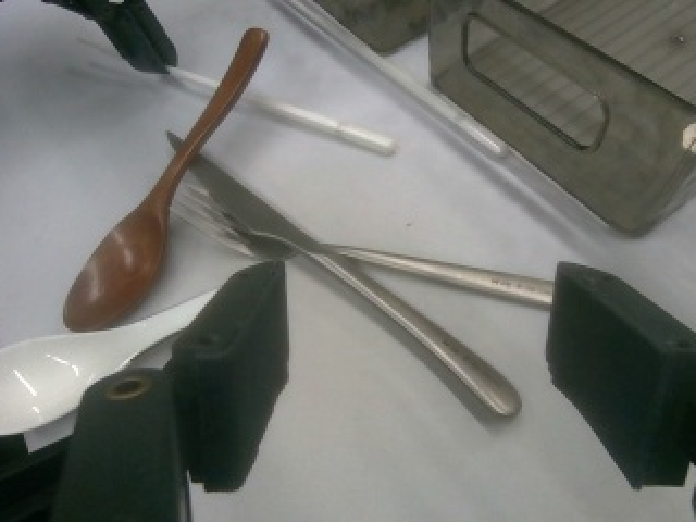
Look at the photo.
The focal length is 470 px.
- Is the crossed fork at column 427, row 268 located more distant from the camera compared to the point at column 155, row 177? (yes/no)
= no
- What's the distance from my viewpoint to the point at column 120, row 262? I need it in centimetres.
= 22.9
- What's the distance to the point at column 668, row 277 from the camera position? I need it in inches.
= 7.8
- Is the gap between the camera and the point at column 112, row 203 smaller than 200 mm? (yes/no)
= no
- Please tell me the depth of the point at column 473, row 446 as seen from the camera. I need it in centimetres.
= 17.8
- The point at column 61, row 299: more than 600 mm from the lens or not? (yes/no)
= no
